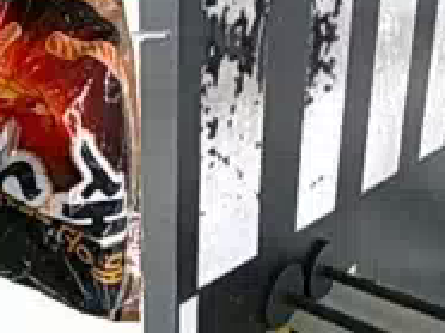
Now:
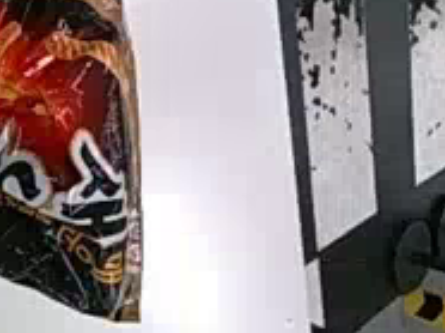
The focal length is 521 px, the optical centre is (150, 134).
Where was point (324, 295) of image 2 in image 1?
[199, 330]
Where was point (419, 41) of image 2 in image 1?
[314, 102]
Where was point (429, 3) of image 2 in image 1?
[326, 69]
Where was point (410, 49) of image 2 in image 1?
[304, 108]
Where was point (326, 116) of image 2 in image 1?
[219, 165]
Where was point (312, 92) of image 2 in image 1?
[208, 142]
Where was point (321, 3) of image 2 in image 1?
[227, 62]
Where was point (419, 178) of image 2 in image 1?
[299, 225]
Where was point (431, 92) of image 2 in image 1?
[319, 148]
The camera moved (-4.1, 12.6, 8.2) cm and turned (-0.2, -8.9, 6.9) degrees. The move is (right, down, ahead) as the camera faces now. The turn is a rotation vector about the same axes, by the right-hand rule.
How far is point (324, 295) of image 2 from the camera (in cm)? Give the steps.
Match in image 1: (199, 330)
Lens distortion: small
With the camera's turn undone = (199, 330) rotated by (0.2, 8.9, -6.9) degrees = (306, 321)
Shift in y = 321 − 295 = 26 px
Pixels from centre = 321 − 134 = 187 px
Depth = (focal length × move down − pixels from centre × move ahead) / shift = (521 × 12.6 − 187 × 8.2) / 26 = (6564.6 − 1533.4) / 26 = 5031.2 / 26 = 193.5 cm
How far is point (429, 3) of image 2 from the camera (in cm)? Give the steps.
Match in image 1: (326, 69)
Lens distortion: small
With the camera's turn undone = (326, 69) rotated by (0.2, 8.9, -6.9) degrees = (412, 36)
Shift in y = 36 − 3 = 33 px
Pixels from centre = 36 − 134 = -98 px
Depth = (focal length × move down − pixels from centre × move ahead) / shift = (521 × 12.6 − (-98) × 8.2) / 33 = (6564.6 − (-803.6)) / 33 = 7368.2 / 33 = 223.3 cm
